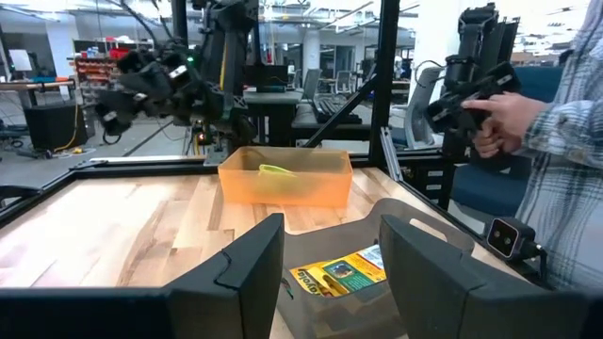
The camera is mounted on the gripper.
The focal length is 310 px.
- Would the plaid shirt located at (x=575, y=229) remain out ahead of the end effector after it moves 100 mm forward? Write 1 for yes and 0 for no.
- 1
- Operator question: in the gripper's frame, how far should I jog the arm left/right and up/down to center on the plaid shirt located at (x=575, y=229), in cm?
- 29.7 cm right, 12.3 cm down
